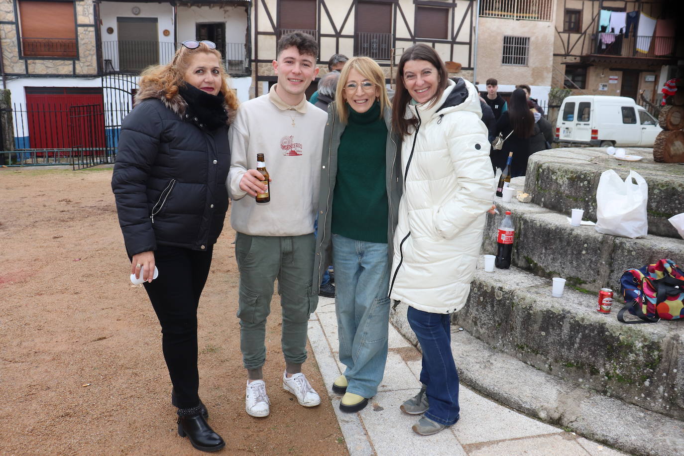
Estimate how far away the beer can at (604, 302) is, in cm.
313.5
